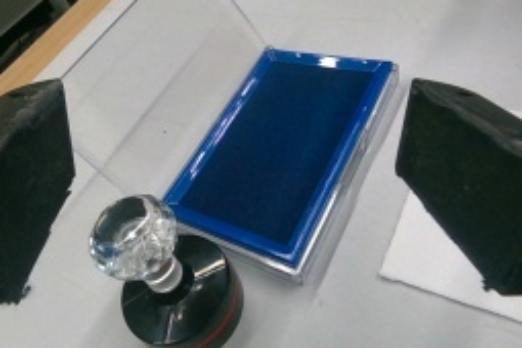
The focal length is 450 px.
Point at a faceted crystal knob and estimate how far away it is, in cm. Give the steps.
Location: (132, 238)
Edges: (91, 243), (175, 243)
Size in pixels = 175 - 91 = 84 px
Physical size ≈ 3.1 cm
Distance = focal length · physical size / size in pixels = 450 · 3.1 / 84 = 16.6 cm
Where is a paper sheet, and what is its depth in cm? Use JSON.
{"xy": [424, 263], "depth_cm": 18.9}
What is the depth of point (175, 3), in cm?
26.8
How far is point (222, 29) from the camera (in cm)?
31.0
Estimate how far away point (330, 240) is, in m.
0.21
